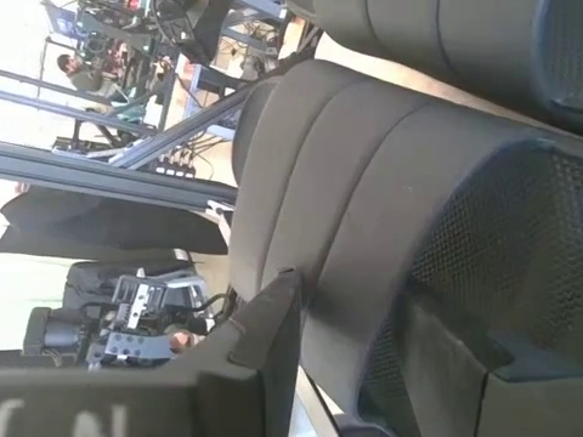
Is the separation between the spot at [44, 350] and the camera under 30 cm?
no
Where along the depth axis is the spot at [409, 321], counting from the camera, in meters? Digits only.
0.088
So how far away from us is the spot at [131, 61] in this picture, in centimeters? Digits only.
208.8
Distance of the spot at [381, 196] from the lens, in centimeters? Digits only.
9.3
